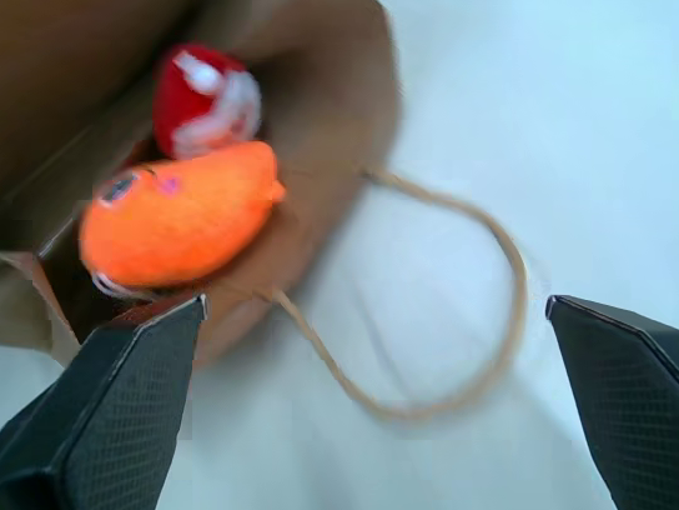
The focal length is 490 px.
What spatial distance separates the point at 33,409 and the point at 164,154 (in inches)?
8.06

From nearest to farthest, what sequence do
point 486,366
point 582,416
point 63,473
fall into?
point 63,473, point 582,416, point 486,366

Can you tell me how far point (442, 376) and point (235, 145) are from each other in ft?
0.435

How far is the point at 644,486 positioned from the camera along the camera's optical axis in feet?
0.230

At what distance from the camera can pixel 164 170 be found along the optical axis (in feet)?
0.665

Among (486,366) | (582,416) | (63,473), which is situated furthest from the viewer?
(486,366)

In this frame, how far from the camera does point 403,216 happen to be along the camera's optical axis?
0.231 m

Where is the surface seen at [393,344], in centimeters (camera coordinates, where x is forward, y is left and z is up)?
(20.7, -2.3, -3.7)

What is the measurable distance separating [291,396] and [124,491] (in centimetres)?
15.6

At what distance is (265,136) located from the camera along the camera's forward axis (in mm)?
248

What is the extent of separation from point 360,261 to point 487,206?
6.2 cm

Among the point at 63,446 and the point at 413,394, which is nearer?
the point at 63,446

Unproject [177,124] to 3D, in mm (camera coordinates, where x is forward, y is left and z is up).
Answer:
(220, 72, 58)

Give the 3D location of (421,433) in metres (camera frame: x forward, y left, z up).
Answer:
(0.187, -0.031, -0.068)

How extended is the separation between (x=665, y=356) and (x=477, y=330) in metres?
0.127

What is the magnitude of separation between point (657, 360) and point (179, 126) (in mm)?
204

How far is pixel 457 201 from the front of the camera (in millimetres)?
219

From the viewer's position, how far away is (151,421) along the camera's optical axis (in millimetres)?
75

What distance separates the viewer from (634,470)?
72mm

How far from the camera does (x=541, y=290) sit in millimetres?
187

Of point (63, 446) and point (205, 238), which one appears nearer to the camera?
point (63, 446)

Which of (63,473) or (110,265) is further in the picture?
(110,265)

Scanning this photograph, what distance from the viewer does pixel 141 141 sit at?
251mm
